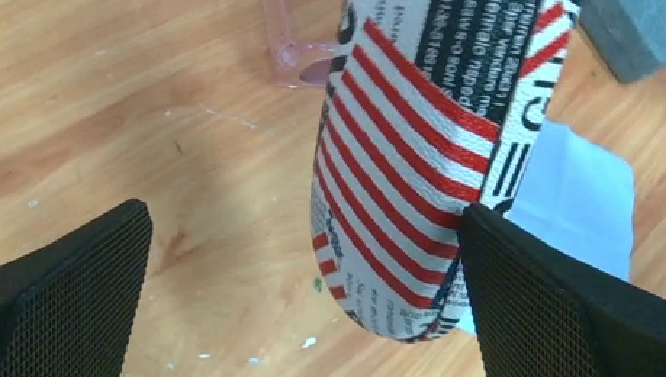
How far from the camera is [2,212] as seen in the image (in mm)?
242

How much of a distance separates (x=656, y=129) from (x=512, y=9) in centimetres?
32.5

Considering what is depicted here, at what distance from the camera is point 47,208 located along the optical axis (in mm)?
249

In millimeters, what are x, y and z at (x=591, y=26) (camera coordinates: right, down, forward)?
(165, -104, 400)

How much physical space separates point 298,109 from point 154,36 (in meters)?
0.08

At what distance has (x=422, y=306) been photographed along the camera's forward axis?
0.16 m

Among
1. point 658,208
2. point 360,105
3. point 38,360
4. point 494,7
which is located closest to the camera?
point 38,360

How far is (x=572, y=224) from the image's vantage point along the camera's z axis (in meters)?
0.36

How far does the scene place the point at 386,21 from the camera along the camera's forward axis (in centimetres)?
14.4

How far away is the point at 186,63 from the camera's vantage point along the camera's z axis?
0.952 feet

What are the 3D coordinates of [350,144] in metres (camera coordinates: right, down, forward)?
(0.004, -0.011, 0.156)

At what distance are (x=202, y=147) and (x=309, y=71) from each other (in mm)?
61

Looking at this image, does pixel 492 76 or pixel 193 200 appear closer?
pixel 492 76

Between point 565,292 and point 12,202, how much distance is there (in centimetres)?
22.1

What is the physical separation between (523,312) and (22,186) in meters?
0.21

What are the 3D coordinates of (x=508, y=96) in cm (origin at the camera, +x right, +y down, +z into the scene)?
(3.8, -2.0, 13.6)

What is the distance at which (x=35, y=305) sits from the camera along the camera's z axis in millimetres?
89

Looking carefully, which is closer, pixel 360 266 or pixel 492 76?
pixel 492 76

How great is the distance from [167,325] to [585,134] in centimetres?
26.6

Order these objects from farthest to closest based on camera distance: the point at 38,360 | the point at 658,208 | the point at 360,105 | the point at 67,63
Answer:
the point at 658,208
the point at 67,63
the point at 360,105
the point at 38,360

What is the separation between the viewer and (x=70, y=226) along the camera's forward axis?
0.825 feet

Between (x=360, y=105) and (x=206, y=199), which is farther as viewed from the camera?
(x=206, y=199)

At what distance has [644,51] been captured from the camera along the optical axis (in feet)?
1.25
